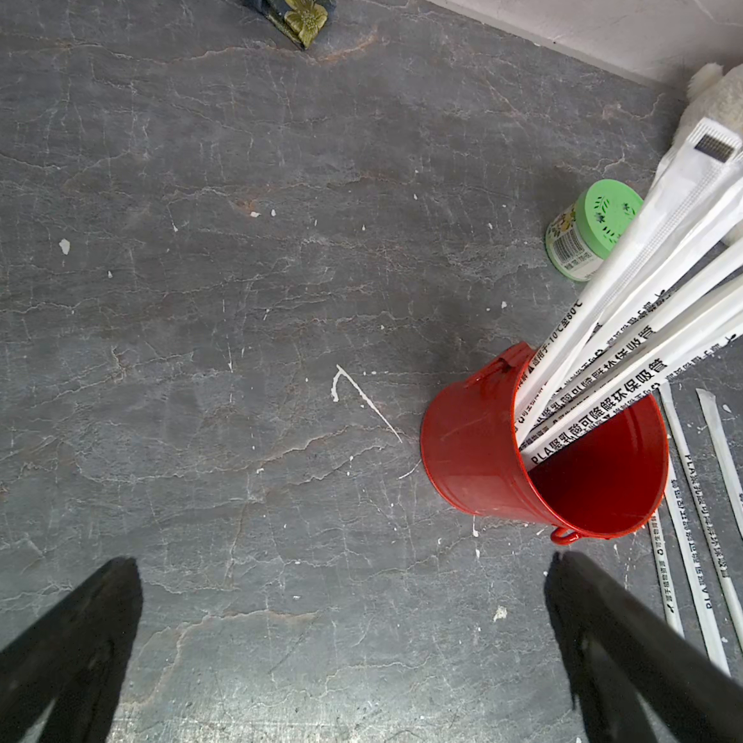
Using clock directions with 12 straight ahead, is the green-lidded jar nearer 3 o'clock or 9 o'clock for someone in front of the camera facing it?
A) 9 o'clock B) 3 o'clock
A) 9 o'clock

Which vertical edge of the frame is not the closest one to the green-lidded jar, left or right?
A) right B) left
B) left

